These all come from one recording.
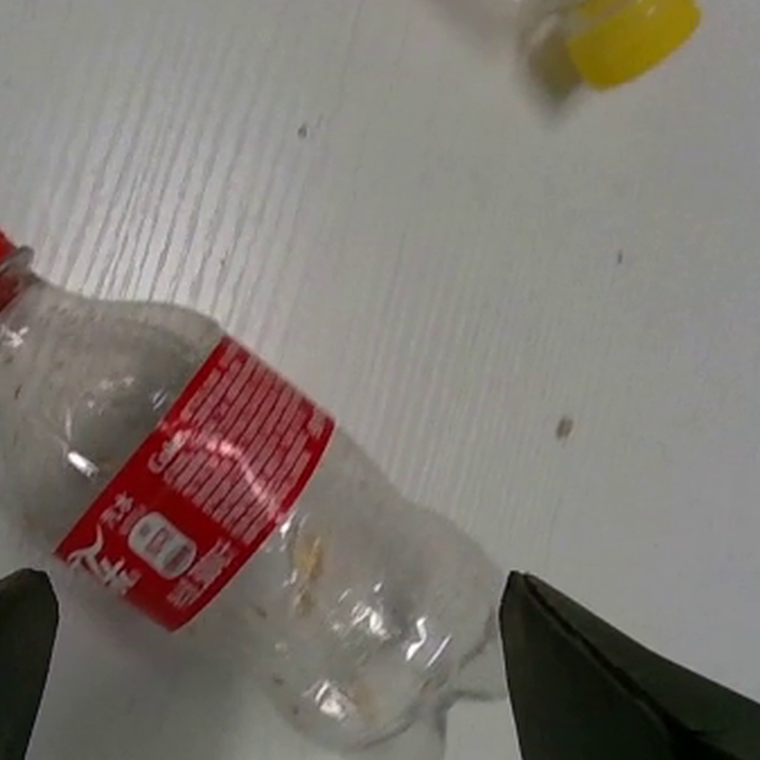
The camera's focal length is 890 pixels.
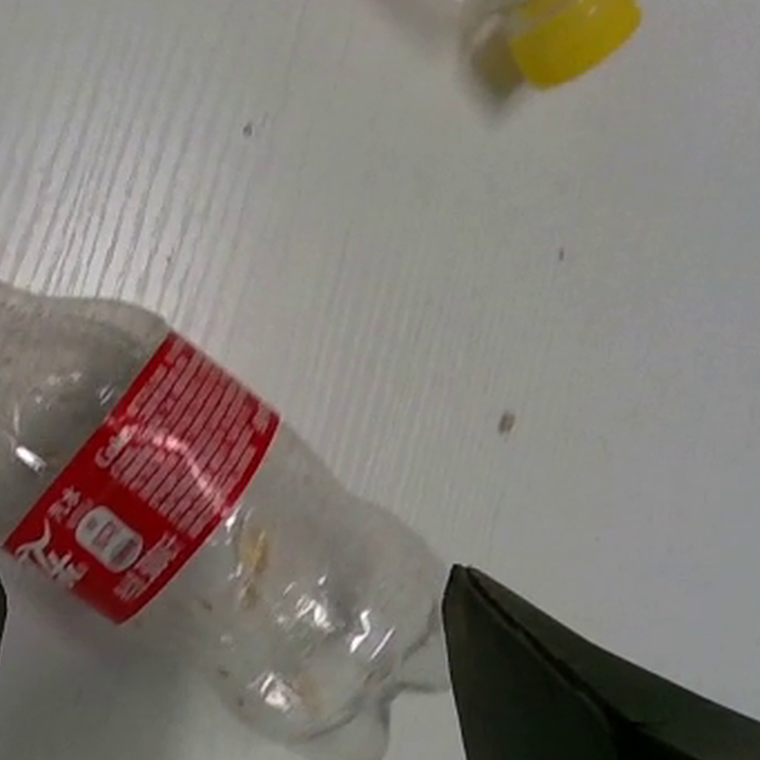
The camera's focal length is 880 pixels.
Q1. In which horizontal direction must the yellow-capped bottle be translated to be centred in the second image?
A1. left

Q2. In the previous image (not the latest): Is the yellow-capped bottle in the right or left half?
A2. right

